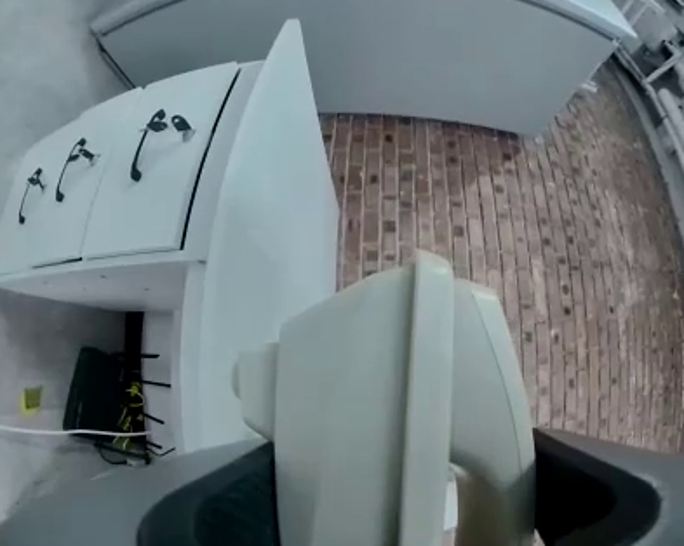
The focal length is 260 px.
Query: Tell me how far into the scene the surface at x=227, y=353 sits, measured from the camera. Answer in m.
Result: 0.216m
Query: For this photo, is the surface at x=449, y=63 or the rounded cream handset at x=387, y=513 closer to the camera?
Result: the rounded cream handset at x=387, y=513
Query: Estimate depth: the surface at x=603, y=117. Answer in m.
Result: 0.892m
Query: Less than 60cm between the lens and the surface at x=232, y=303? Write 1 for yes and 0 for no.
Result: 1
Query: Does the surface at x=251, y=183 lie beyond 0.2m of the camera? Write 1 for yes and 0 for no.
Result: 1
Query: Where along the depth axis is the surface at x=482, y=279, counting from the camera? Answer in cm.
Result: 76.5cm
